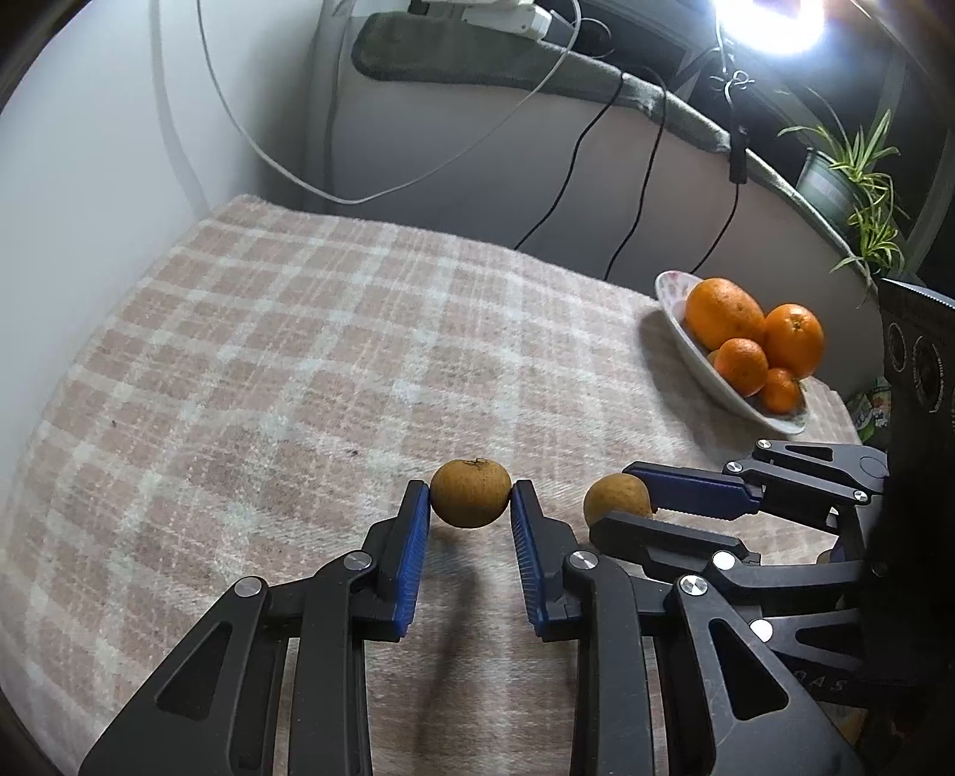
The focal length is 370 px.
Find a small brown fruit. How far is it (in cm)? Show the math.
Pixel: (469, 491)
Edges: (430, 493), (509, 493)
Size in the image = 509 - 430 = 79 px
Physical size ~ 2.5 cm
Distance from the camera = focal length * physical size / size in the image = 370 * 2.5 / 79 = 11.7 cm
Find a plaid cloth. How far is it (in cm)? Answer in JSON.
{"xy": [256, 407], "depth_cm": 14.0}
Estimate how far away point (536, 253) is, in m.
0.421
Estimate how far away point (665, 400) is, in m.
0.214
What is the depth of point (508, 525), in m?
0.141
